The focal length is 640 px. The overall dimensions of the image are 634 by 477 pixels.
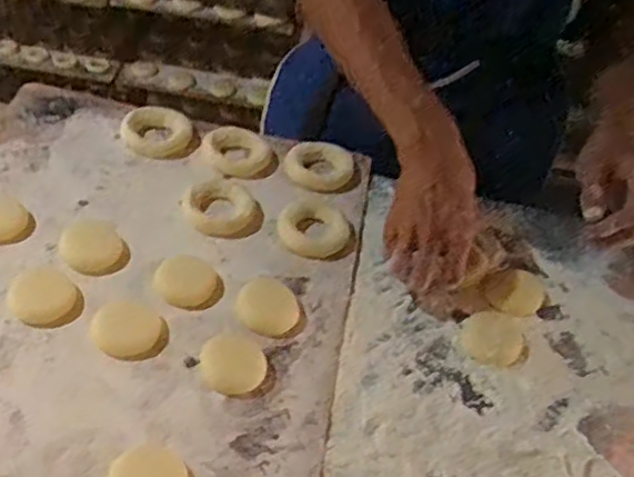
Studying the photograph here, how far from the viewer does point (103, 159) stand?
711 millimetres

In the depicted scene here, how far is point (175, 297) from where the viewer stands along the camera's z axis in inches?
23.49

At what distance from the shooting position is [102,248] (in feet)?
2.021

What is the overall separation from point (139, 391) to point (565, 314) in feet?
1.419

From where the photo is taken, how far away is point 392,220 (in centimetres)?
64.4

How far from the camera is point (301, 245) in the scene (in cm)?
66.0

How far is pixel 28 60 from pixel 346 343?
1408mm

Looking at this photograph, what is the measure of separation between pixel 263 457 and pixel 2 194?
384 mm

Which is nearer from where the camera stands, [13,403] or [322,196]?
[13,403]

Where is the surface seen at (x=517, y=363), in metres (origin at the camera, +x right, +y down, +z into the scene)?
(0.185, 0.121, 0.622)

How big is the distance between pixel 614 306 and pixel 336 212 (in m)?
0.300

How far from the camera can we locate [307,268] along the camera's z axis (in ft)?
2.133

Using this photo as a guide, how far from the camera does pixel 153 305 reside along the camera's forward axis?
58.5 centimetres

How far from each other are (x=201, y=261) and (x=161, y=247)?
0.044 metres

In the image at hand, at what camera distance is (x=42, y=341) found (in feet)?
1.750

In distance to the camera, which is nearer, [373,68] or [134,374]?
[134,374]

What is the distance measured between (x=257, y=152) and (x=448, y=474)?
407 mm

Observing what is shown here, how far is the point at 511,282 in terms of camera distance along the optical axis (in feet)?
2.211

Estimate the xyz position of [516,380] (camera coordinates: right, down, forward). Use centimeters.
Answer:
(18.0, 13.5, 60.6)

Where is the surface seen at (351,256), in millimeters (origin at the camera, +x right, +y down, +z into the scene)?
(31, 23, 674)
